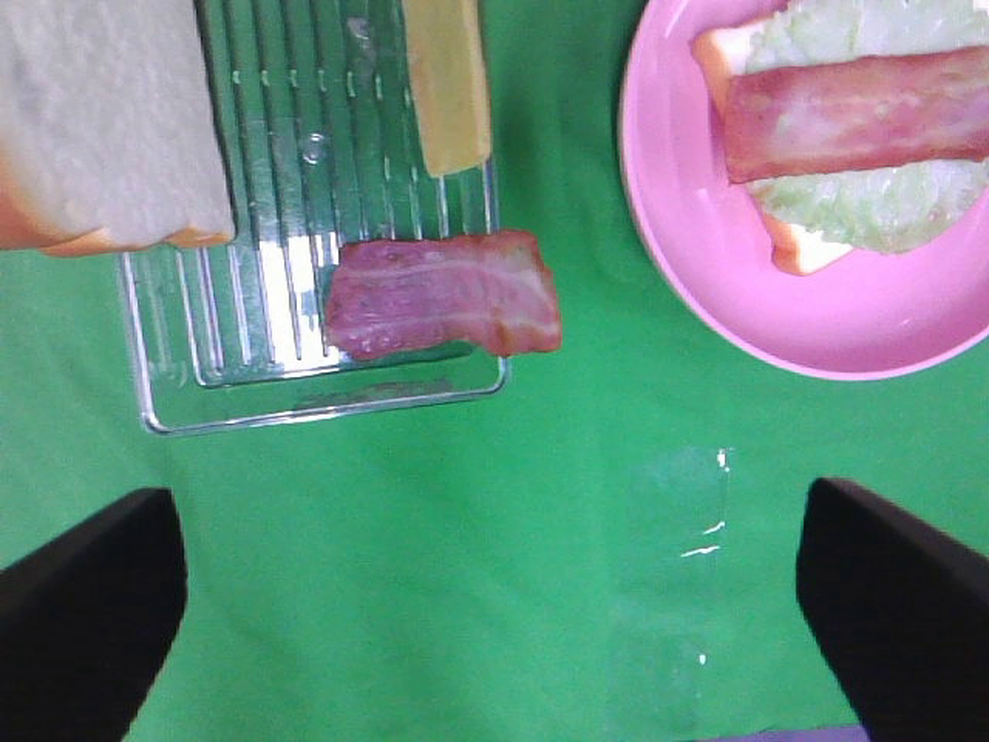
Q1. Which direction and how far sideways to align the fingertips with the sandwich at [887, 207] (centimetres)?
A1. Maybe 16.6 centimetres right.

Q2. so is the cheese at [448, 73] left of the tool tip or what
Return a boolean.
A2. true

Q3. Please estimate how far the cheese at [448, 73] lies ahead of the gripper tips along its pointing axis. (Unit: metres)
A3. Roughly 0.200 metres.

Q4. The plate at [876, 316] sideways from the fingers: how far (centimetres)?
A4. About 17.5 centimetres right, I think.

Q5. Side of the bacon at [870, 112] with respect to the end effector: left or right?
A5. Right for the bacon at [870, 112].

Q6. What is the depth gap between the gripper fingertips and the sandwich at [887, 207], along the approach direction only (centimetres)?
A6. Roughly 21.0 centimetres ahead of the tips.

